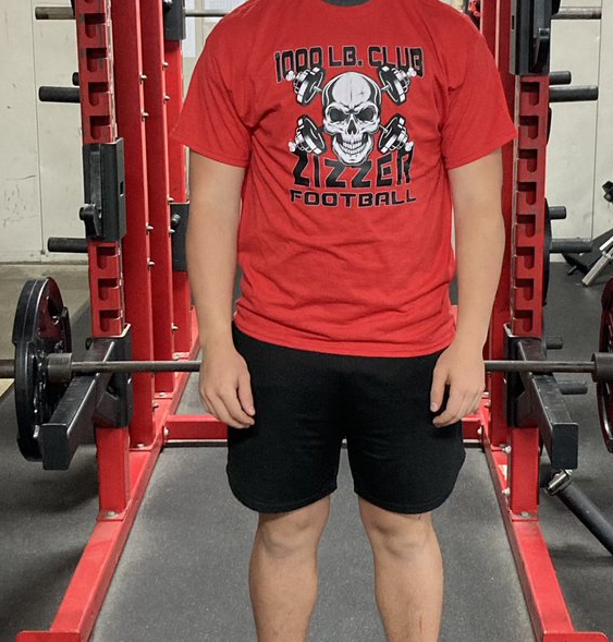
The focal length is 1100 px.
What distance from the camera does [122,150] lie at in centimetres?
202

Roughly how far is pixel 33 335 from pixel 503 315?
965mm

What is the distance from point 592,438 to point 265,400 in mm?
1579

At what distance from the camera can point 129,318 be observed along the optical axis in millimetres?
2246

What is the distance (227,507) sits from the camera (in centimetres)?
239

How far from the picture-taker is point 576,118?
13.8ft

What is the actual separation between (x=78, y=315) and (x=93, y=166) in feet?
6.02

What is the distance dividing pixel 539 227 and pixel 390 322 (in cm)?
75

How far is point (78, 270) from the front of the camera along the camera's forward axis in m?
4.33

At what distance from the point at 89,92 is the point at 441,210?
2.86 feet

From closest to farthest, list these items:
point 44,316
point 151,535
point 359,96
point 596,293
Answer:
1. point 359,96
2. point 44,316
3. point 151,535
4. point 596,293

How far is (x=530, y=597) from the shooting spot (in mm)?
1954

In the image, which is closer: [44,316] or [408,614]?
[408,614]

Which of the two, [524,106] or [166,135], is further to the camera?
[166,135]

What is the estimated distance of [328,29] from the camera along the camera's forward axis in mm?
1260

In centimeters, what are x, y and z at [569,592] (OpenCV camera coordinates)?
(48, 50, 205)

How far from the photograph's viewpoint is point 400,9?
1273 millimetres

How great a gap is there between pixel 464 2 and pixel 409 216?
6.24 feet

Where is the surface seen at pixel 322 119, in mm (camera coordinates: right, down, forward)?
(19, -233, 1256)

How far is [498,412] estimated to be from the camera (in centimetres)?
252

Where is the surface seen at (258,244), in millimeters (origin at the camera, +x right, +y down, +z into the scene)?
(-58, -93, 1325)

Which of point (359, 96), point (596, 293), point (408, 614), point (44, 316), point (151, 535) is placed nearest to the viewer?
point (359, 96)

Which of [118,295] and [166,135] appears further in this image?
[166,135]
